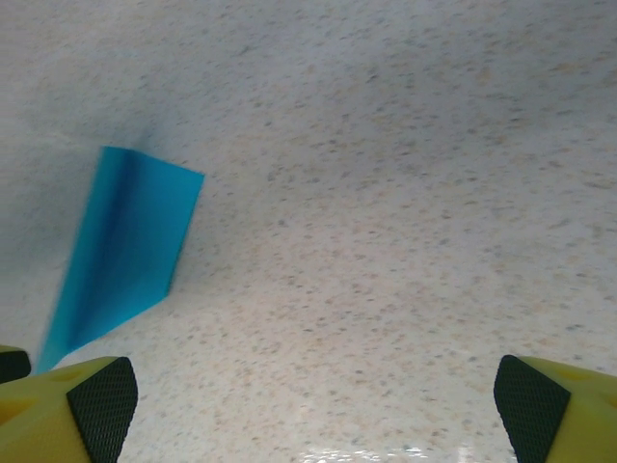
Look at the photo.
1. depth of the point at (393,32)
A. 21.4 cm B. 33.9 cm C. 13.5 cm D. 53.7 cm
A
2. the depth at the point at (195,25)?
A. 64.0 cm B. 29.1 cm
B
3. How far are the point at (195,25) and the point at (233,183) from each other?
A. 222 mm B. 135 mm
B
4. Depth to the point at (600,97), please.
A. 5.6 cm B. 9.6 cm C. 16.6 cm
C
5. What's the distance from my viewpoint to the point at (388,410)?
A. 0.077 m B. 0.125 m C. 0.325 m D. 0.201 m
D
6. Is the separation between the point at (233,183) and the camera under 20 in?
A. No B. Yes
B
